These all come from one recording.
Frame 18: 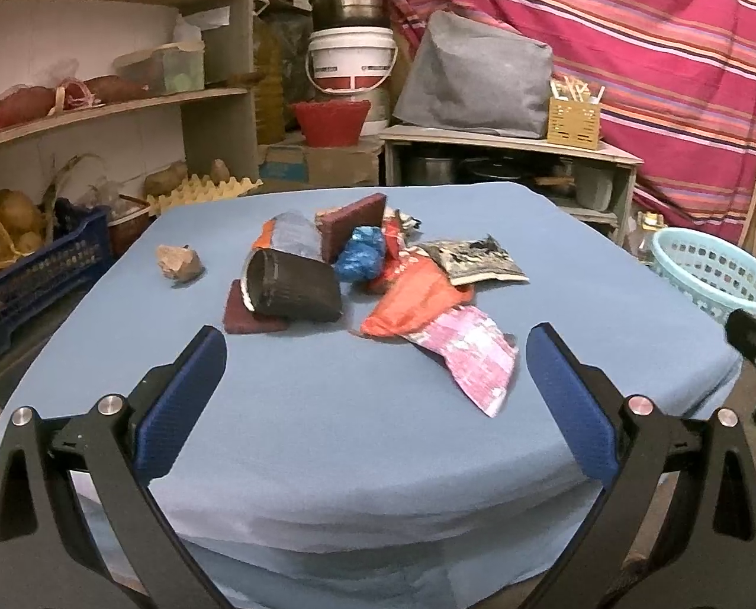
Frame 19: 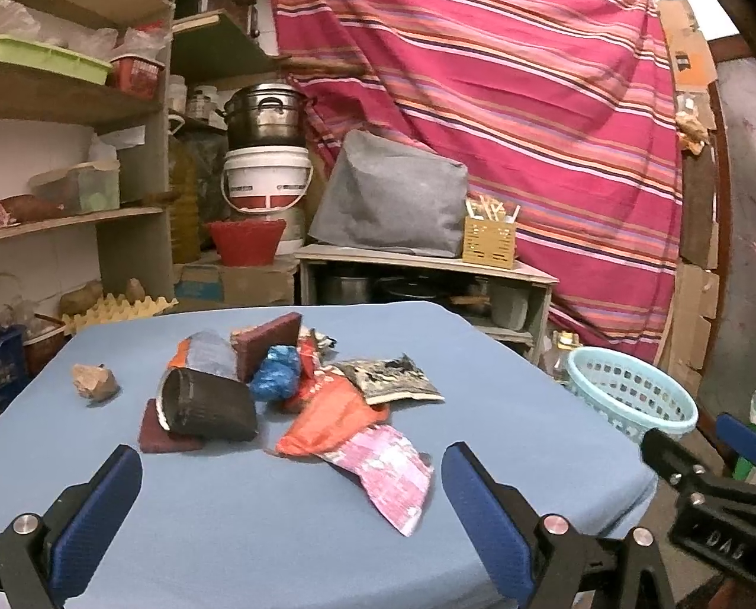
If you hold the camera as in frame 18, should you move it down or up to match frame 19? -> Up
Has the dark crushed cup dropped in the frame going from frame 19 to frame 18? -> No
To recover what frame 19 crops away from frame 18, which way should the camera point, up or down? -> Down
